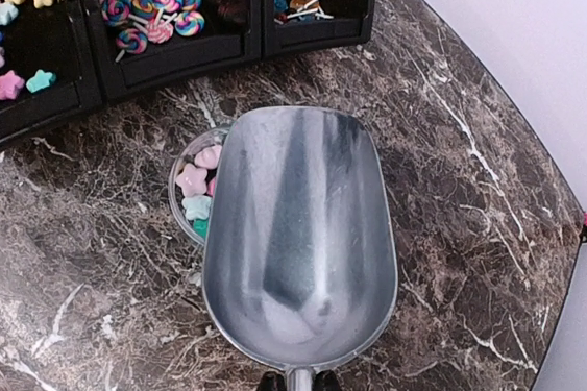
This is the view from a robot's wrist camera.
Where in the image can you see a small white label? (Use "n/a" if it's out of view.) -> n/a
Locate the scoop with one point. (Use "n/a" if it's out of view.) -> (x=301, y=226)
